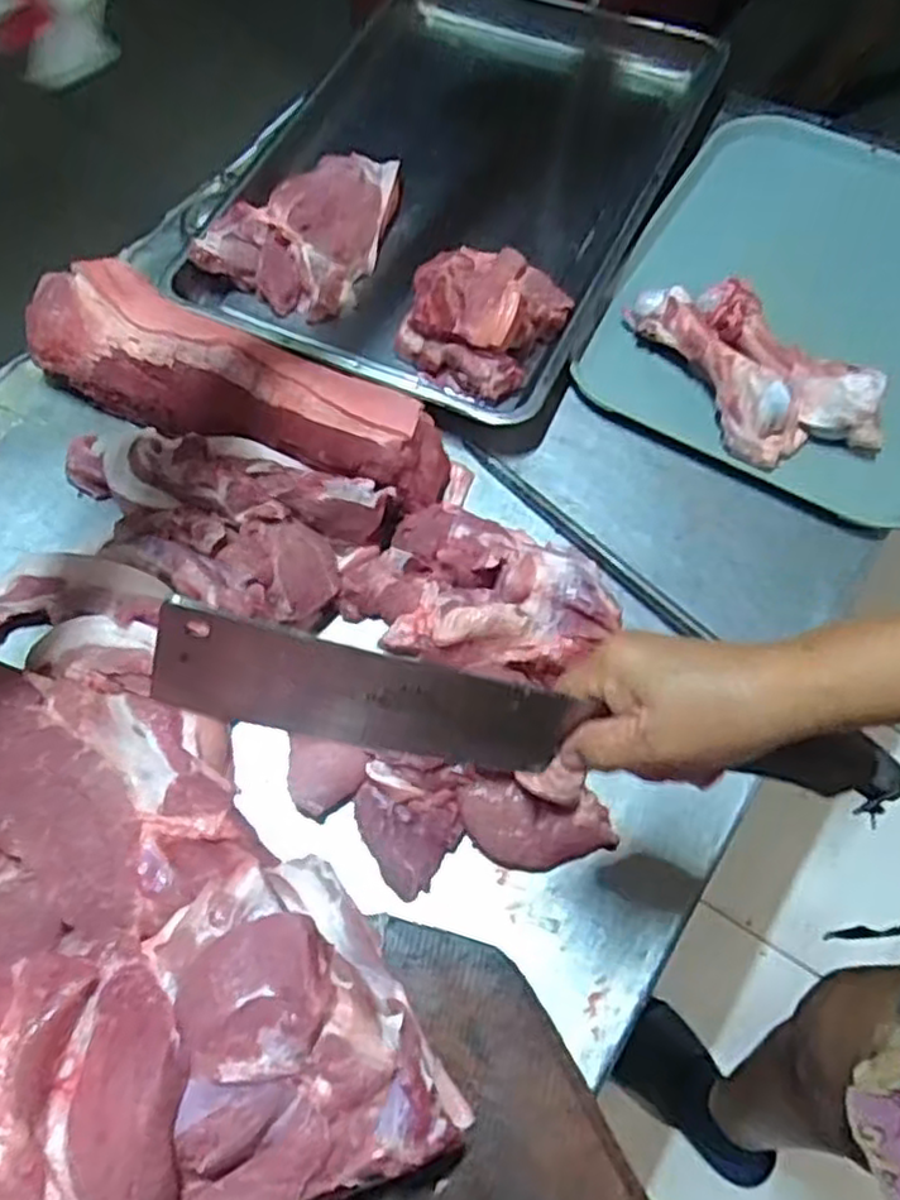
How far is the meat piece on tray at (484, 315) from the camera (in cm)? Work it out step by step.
Edge pixels: (520, 252), (431, 379)
Actual span: about 14.3 cm
Span in the image = sqrt((520 - 431)^2 + (379 - 252)^2) = 155 px
Focal length: about 840 px
Distance from the camera = focal length * actual span / span in the image = 840 * 14.3 / 155 = 77.5 cm
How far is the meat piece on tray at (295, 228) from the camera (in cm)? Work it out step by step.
Edge pixels: (192, 241), (382, 240)
Actual span: about 19.4 cm
Span in the image = sqrt((382 - 192)^2 + (241 - 240)^2) = 190 px
Distance from the camera = focal length * actual span / span in the image = 840 * 19.4 / 190 = 85.8 cm
